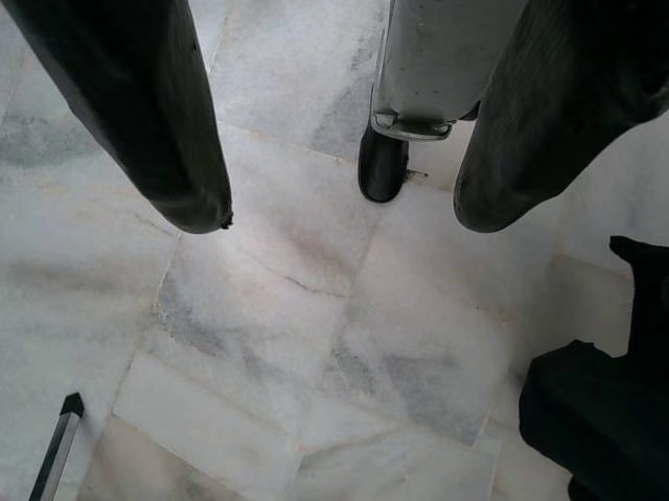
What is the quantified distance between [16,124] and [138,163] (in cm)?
75.1

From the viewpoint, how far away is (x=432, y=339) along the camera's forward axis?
0.625 metres

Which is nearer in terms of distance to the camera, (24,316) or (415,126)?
(415,126)

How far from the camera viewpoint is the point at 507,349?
24.47 inches

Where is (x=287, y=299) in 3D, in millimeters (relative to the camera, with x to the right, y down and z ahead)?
(-72, 64, 631)

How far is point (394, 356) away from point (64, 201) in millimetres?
562

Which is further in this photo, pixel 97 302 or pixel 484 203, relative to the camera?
pixel 97 302

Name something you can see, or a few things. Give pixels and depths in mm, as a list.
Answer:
- marble floor (272, 344): 635 mm

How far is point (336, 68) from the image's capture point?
61.5cm

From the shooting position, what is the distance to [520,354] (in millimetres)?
621

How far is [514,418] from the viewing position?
0.627 metres

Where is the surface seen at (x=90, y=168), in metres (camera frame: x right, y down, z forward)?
(-0.380, -0.136, 0.644)

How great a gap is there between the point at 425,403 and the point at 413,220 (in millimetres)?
275

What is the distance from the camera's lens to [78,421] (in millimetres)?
635

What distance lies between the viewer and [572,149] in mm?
66

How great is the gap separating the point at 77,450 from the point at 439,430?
56.3 cm

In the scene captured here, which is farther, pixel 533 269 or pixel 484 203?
pixel 533 269

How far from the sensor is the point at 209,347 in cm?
63.9
